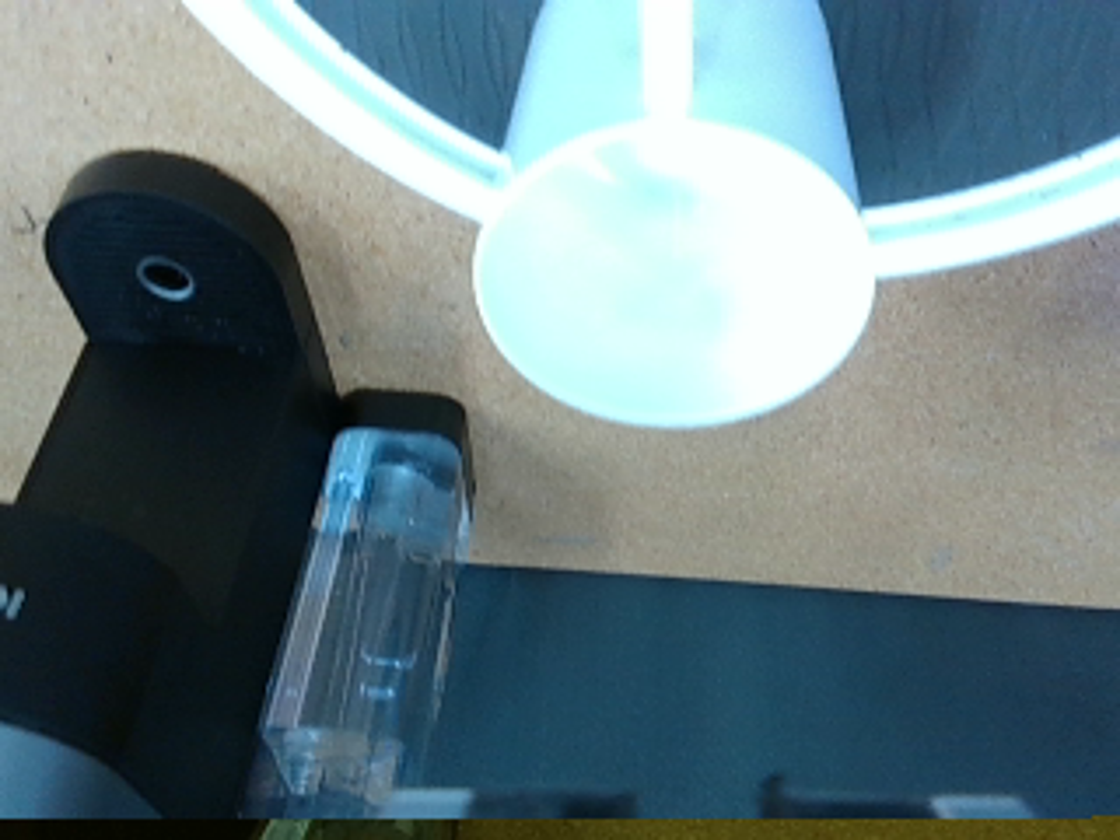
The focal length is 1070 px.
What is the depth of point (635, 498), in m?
0.729
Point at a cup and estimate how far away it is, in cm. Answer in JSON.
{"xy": [673, 274], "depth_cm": 23.5}
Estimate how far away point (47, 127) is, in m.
0.511
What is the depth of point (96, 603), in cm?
39.9
